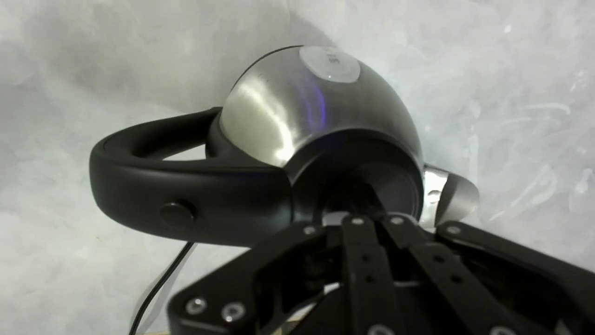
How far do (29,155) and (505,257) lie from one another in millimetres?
442

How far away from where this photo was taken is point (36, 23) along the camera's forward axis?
32.5cm

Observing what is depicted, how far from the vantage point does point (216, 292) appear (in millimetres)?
90

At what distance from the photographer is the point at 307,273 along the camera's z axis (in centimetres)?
12.2

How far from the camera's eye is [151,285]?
1.429 ft

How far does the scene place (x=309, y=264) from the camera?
120mm

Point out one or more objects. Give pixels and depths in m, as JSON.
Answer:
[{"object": "lid", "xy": [397, 186], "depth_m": 0.171}]

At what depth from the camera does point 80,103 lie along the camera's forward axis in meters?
0.353

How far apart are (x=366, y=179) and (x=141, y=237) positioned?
340 millimetres

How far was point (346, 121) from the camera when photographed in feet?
0.544

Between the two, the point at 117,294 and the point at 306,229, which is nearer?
the point at 306,229

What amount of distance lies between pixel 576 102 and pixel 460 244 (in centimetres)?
41.1

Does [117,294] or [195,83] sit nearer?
[195,83]

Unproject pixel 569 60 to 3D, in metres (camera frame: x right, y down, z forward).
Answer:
(0.304, -0.122, 0.382)

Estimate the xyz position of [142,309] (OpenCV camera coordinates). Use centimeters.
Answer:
(-19.9, 18.0, 43.9)

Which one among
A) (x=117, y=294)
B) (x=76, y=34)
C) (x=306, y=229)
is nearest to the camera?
(x=306, y=229)

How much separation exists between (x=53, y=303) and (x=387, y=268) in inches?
19.62

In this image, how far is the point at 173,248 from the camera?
0.419 m
